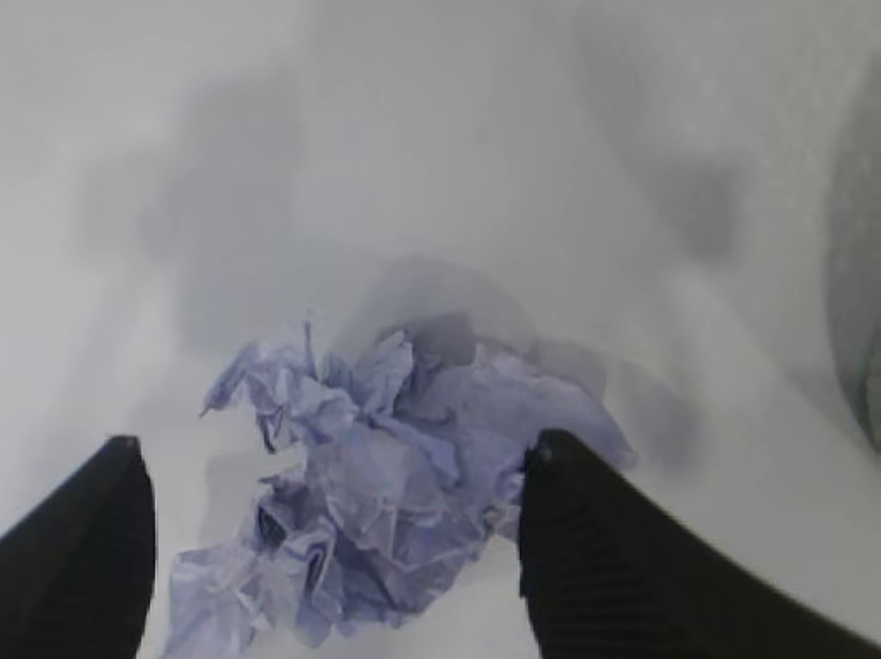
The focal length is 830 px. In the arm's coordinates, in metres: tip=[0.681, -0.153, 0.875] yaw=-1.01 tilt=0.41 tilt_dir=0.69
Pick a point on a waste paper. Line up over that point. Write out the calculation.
Waste paper: at (387, 492)
Where the gripper would land: (338, 414)
Offset right in the image ≈ 0.010 m
Offset up in the image ≈ -0.014 m
Image right, in the arm's axes = (cos(yaw), sin(yaw)) = (cos(-1.01), sin(-1.01)) = (0.532, -0.847)
Image up, in the arm's axes = (-sin(yaw), cos(yaw)) = (0.847, 0.532)
Move = offset right × image right + offset up × image up = 0.010 × (0.532, -0.847) + (-0.014) × (0.847, 0.532) = (-0.007, -0.016) m
Goal = tip + move = (0.681, -0.153) + (-0.007, -0.016) = (0.674, -0.169) m
Length of the move = √((-0.007)² + (-0.016)²) = 0.017 m
Lined up to begin with (within 0.02 m)? 0.017 < 0.02, so yes
